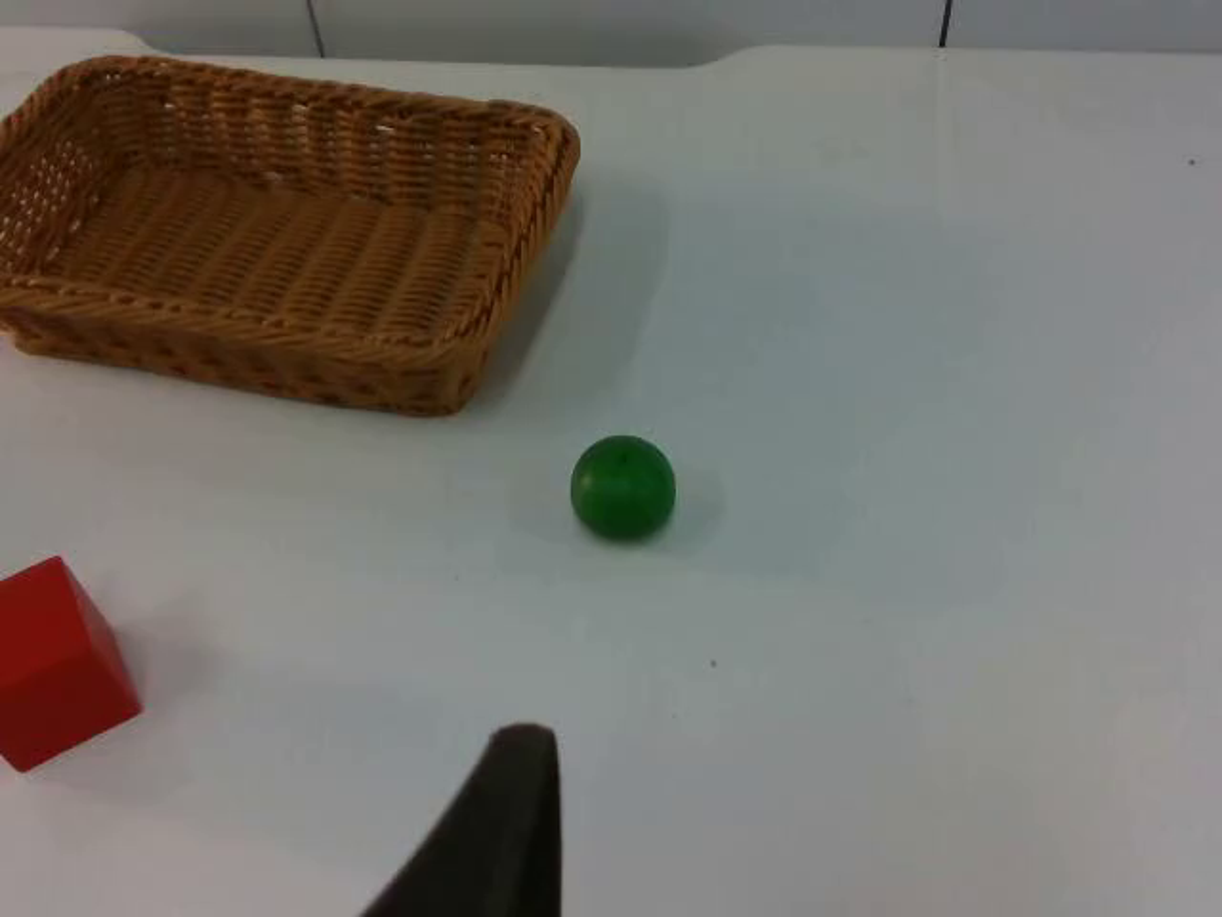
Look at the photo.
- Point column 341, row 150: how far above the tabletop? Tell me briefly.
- It's 37 mm up.
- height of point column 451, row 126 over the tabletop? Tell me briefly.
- Its height is 53 mm.
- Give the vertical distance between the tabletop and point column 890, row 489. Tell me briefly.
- Its height is 0 mm.
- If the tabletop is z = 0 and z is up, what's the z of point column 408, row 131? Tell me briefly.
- It's 49 mm up.
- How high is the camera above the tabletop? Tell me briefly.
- The camera is at 378 mm.
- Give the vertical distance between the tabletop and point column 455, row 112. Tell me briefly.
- Its height is 60 mm.
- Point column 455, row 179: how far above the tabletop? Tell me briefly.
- It's 29 mm up.
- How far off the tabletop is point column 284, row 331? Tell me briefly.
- It's 60 mm up.
